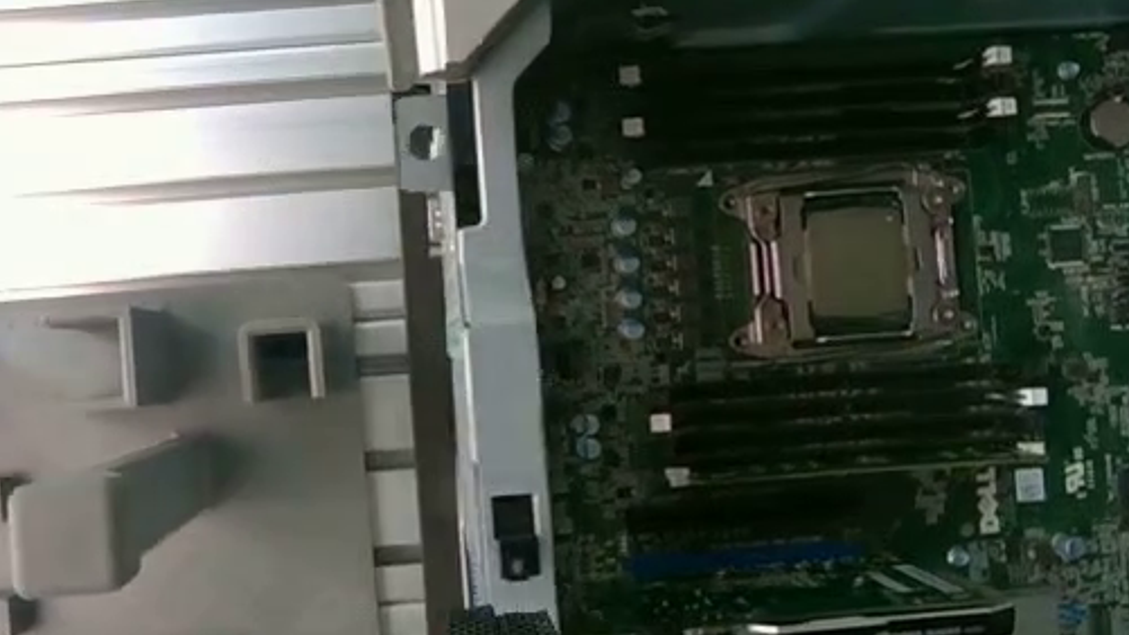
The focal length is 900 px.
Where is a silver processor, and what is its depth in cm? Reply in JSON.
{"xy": [843, 264], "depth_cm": 35.5}
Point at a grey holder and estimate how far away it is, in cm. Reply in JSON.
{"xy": [197, 388], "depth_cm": 36.6}
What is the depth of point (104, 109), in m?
0.376
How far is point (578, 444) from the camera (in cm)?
35.6
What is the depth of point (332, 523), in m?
0.367
